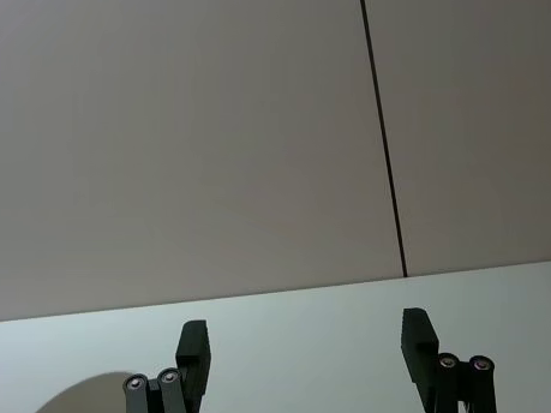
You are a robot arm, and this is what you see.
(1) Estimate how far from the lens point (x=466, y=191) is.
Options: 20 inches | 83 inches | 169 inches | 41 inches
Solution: 20 inches
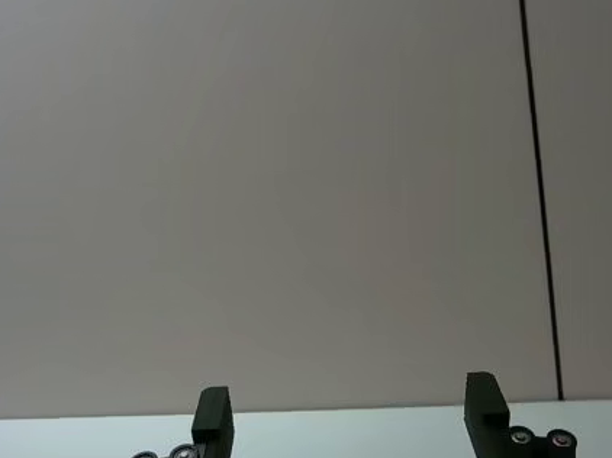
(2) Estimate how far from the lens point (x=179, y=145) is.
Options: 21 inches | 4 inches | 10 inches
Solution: 21 inches
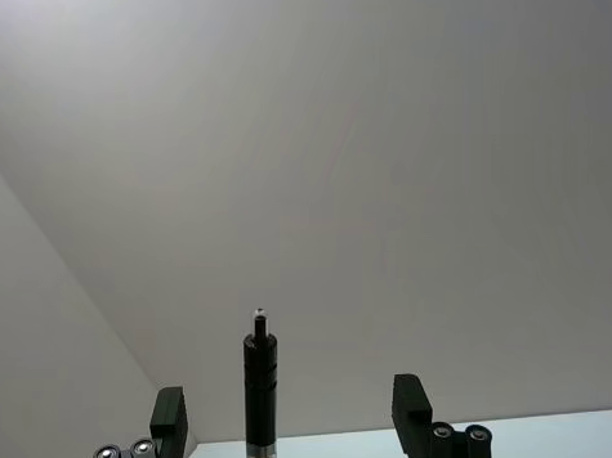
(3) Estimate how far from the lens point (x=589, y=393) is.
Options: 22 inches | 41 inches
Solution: 22 inches
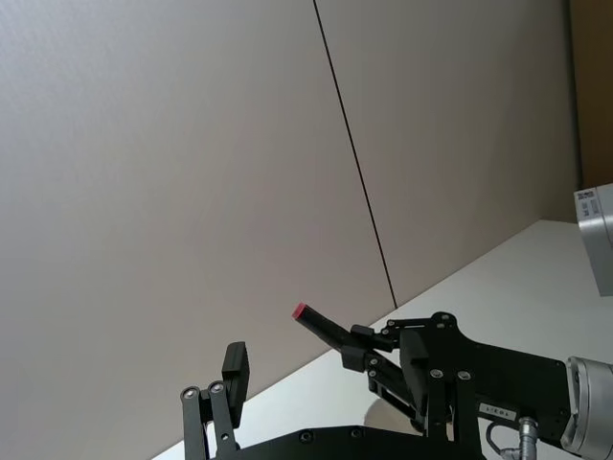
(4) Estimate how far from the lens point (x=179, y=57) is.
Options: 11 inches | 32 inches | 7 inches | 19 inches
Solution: 19 inches
